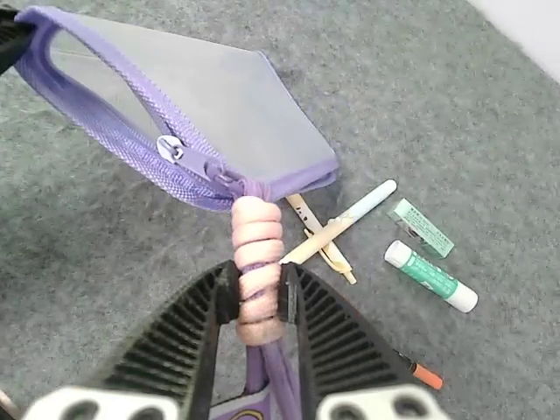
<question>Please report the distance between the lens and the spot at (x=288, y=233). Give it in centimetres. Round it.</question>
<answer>32 cm</answer>
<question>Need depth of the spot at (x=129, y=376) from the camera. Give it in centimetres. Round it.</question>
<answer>8 cm</answer>
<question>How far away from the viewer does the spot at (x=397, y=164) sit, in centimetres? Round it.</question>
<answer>36 cm</answer>
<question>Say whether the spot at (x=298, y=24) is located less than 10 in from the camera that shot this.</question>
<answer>nope</answer>
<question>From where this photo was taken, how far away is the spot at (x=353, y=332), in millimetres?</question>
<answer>94 mm</answer>
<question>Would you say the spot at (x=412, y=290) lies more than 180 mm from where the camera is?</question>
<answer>yep</answer>
